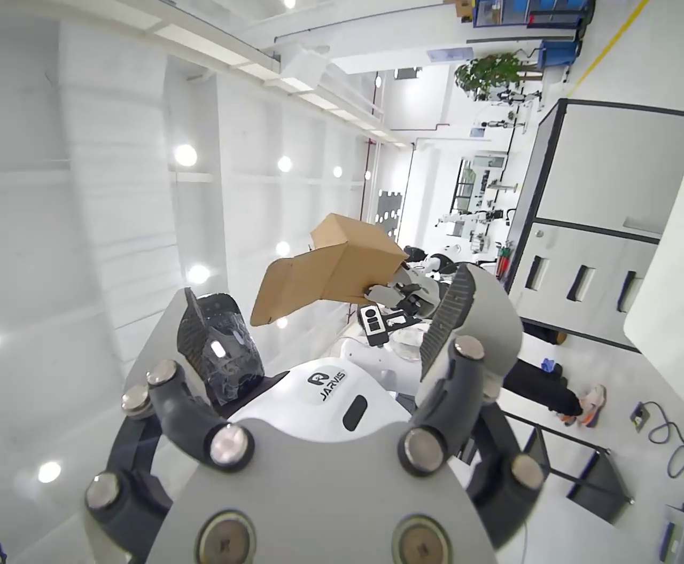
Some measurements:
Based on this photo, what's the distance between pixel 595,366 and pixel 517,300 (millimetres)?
~1707 millimeters
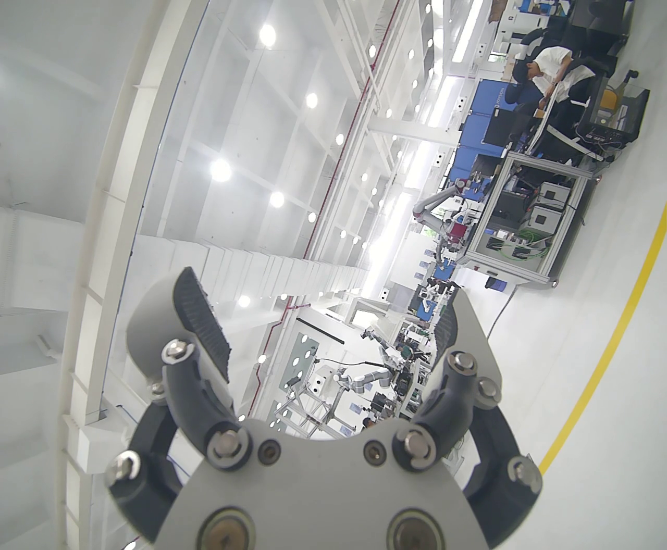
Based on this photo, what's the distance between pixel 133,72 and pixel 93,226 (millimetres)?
~1625 millimeters
